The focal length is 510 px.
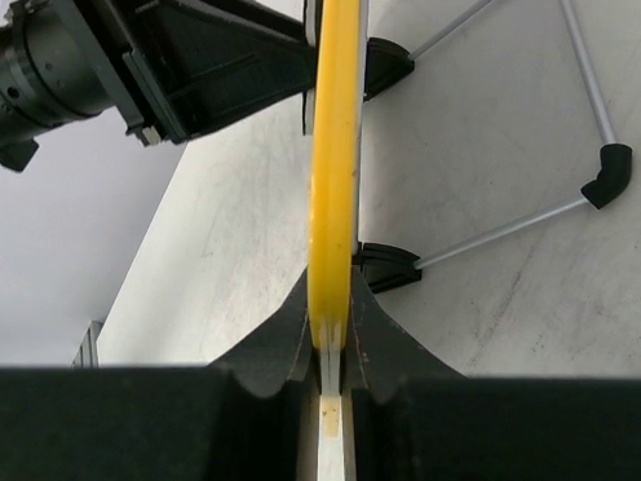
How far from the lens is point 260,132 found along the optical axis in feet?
1.667

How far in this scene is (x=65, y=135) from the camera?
0.691 meters

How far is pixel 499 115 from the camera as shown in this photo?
25.0 centimetres

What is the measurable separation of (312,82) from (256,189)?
230 millimetres

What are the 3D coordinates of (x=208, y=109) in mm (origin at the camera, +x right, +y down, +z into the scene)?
(-55, -65, 250)

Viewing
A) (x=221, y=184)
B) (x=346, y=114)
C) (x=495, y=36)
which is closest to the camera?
(x=346, y=114)

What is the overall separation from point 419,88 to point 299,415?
0.289 m

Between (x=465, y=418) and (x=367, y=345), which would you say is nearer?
(x=465, y=418)

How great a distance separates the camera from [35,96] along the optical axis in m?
0.252

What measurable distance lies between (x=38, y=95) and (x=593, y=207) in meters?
0.261

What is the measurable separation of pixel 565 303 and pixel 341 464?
5.67 inches

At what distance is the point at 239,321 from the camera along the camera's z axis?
40.8 centimetres

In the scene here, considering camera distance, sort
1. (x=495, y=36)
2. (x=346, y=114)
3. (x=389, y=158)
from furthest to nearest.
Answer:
(x=389, y=158) → (x=495, y=36) → (x=346, y=114)

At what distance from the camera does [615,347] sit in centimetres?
17.2

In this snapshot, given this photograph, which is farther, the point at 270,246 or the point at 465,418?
the point at 270,246

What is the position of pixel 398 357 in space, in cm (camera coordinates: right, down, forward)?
(1.3, 1.9, 8.4)

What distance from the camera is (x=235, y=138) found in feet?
1.853

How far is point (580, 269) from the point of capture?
0.624 feet

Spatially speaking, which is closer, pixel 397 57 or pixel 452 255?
pixel 452 255

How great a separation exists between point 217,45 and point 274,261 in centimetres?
19.4

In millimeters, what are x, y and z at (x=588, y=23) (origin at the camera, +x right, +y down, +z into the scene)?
(123, -99, 223)

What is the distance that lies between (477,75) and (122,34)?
18.2cm

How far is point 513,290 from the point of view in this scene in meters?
0.211
